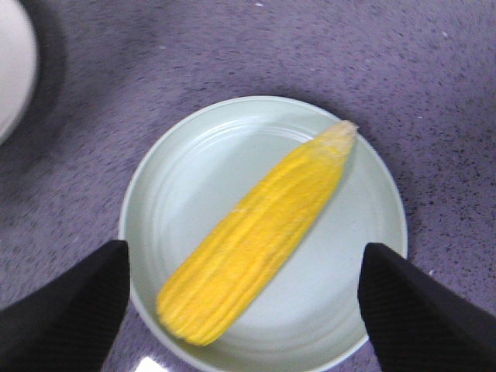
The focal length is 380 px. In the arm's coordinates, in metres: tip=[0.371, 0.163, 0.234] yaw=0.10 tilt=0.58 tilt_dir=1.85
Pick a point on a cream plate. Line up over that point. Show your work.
Cream plate: pixel (304, 325)
Spot straight below the gripper: (266, 261)
Error right in the image ≈ 0.022 m
Error up in the image ≈ -0.039 m
Image right, in the arm's axes = (cos(yaw), sin(yaw)) = (cos(0.10), sin(0.10)) = (0.995, 0.100)
Image up, in the arm's axes = (-sin(yaw), cos(yaw)) = (-0.100, 0.995)
Move = error right × image right + error up × image up = 0.022 × (0.995, 0.100) + (-0.039) × (-0.100, 0.995) = (0.026, -0.037) m
Goal = tip + move = (0.371, 0.163) + (0.026, -0.037) = (0.397, 0.126) m
Distance to move = √(0.026² + (-0.037)²) = 0.045 m
Already lined up (within 0.02 m)? 0.045 ≥ 0.02, so no
